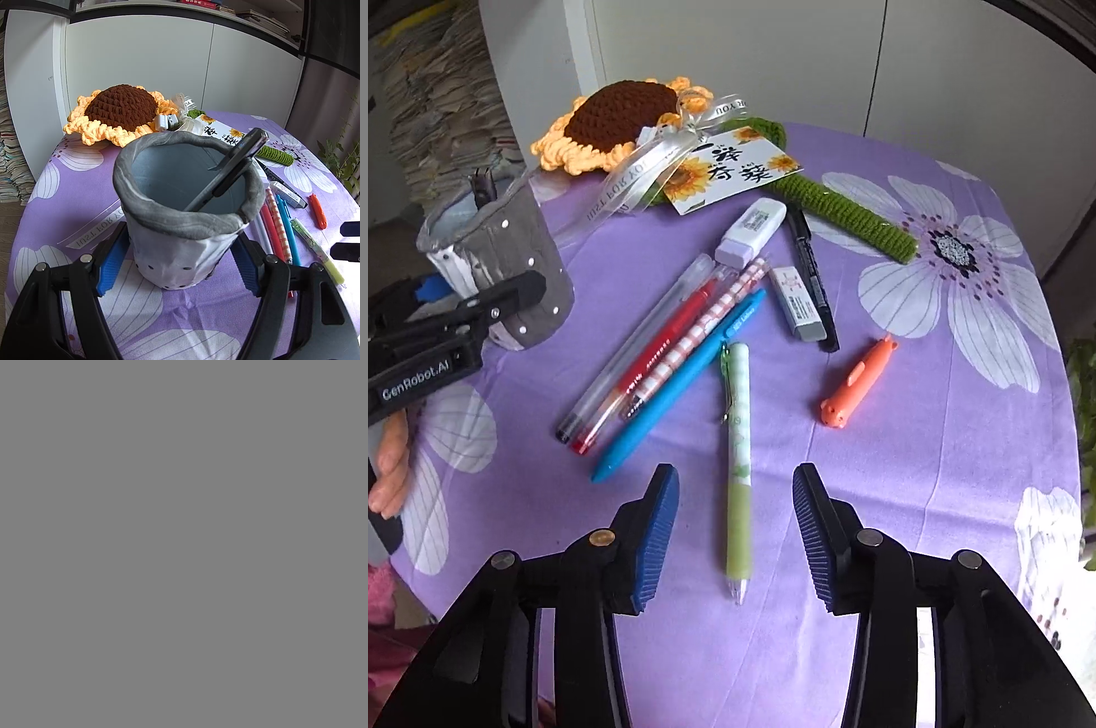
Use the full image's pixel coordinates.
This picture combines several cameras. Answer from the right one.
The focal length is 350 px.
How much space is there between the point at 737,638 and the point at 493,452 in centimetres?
16.4

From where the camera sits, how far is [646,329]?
197 millimetres

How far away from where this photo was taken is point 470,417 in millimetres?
172

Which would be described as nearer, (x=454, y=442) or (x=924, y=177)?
(x=454, y=442)

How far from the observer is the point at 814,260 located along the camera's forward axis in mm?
217

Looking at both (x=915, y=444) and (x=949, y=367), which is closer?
(x=915, y=444)

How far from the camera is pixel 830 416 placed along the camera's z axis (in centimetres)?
16.1

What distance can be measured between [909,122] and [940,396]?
576 mm

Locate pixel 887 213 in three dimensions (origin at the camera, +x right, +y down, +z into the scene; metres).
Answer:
(0.136, -0.134, 0.261)

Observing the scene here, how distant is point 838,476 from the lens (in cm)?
15.4

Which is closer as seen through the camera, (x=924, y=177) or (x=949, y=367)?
(x=949, y=367)

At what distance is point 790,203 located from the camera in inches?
9.96

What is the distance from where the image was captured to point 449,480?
0.151m

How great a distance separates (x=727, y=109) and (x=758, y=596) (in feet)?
1.265

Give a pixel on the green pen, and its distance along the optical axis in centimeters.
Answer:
(739, 464), 15.1 centimeters

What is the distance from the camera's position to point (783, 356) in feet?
0.622

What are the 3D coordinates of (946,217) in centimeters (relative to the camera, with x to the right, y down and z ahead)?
(20.8, -14.6, 26.8)

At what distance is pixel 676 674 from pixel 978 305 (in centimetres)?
30.1

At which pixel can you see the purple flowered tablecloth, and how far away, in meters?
[936,436], 0.162 meters
